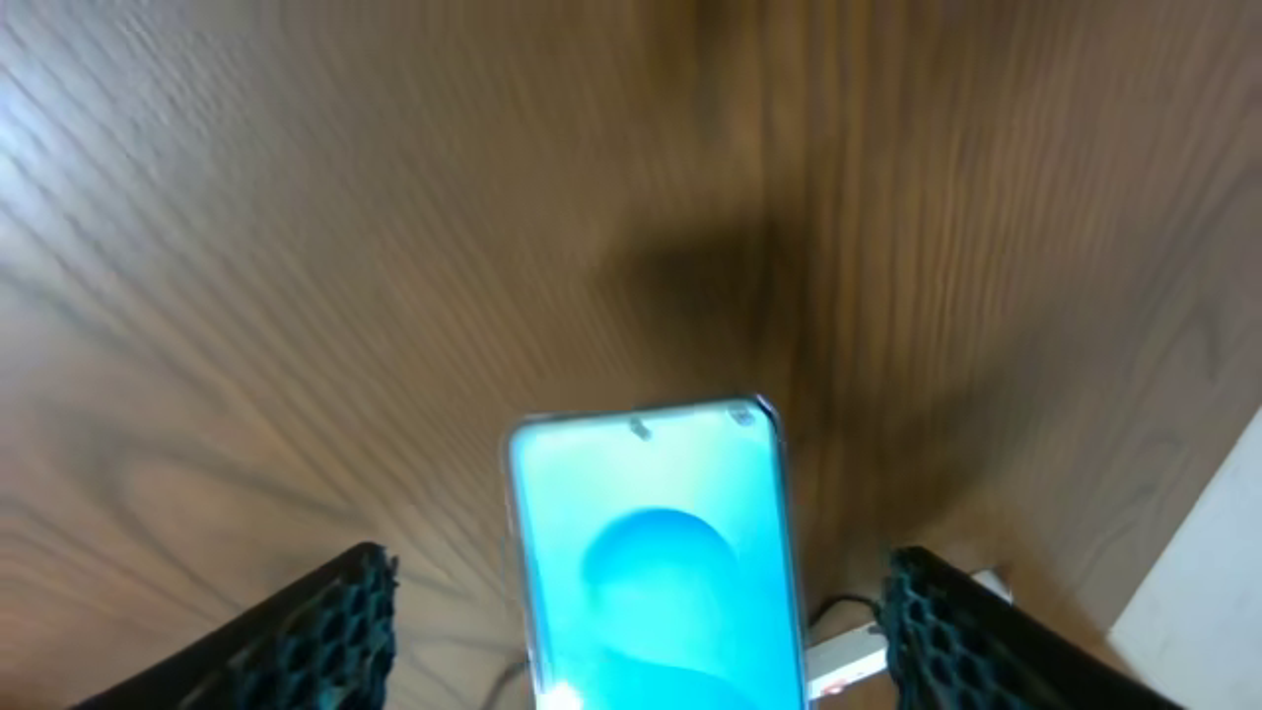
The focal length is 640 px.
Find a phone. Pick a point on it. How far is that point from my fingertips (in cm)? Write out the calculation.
Where the fingertips would meet: pixel (629, 583), depth ≈ 9.5 cm
Phone: pixel (663, 624), depth ≈ 16.1 cm
Forward = object depth - fingertip depth = 16.1 - 9.5 = 6.6 cm
Right of the fingertips ≈ 0.8 cm
Down from the fingertips ≈ 3.4 cm
Total distance = √(forward² + right² + down²) = √(6.6² + 0.8² + 3.4²) = 7.5 cm
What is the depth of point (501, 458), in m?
0.270
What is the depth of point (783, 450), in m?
0.327
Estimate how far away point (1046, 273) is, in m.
0.289
